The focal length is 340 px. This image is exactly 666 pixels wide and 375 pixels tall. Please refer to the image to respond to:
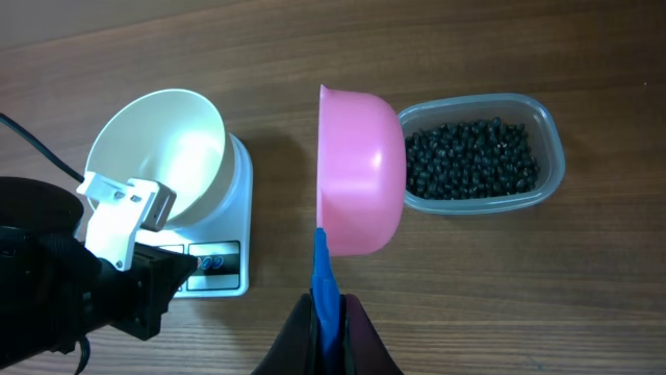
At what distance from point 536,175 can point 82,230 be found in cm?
57.4

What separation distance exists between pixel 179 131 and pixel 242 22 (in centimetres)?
23.8

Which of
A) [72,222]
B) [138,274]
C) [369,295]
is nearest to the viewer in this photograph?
[72,222]

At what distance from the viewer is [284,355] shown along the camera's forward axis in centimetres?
6.1

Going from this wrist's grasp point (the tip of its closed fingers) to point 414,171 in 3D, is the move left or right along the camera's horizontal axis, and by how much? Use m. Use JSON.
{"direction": "right", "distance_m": 0.089}

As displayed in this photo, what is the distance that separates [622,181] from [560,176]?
121 mm

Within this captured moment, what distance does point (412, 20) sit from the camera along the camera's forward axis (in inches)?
19.04

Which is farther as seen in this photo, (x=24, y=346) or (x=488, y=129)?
(x=488, y=129)

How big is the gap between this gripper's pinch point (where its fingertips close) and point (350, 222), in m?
0.031

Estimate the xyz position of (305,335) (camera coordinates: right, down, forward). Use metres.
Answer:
(-0.005, 0.030, 0.068)

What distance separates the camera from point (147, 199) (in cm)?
28.3

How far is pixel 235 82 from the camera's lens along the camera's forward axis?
50.7 cm

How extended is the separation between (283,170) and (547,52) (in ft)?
1.216

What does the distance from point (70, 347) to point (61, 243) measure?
0.099 metres

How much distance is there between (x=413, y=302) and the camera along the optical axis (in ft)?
1.174

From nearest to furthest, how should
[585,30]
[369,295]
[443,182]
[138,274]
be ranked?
[138,274]
[443,182]
[369,295]
[585,30]

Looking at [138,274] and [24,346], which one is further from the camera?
[138,274]

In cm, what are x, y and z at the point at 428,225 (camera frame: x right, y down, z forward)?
(11.2, 4.3, 38.2)

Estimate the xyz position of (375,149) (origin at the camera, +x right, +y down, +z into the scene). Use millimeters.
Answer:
(15, -13, 113)

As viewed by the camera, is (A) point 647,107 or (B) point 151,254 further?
(A) point 647,107

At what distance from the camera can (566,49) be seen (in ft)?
1.388

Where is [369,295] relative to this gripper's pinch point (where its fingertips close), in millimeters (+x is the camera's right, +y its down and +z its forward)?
(44, 83, 274)

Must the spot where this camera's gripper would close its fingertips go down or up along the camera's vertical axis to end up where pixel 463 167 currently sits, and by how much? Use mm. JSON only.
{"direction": "up", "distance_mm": 55}

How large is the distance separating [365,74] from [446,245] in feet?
0.831

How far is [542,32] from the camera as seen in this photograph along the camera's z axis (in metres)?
0.437

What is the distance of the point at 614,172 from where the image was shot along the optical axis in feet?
1.191

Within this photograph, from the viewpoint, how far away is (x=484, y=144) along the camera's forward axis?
347 mm
